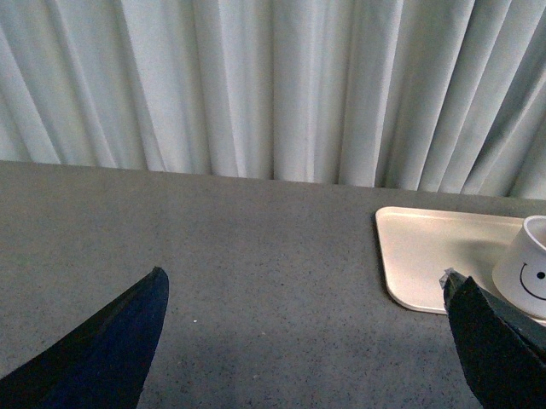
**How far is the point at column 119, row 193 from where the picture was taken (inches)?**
25.2in

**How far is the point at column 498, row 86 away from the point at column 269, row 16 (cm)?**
37.2cm

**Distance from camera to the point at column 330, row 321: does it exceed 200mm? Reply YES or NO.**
YES

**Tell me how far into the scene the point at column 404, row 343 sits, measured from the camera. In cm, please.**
36.0cm

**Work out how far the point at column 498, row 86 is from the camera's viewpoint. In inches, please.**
20.2in

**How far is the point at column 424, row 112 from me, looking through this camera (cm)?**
55.7cm

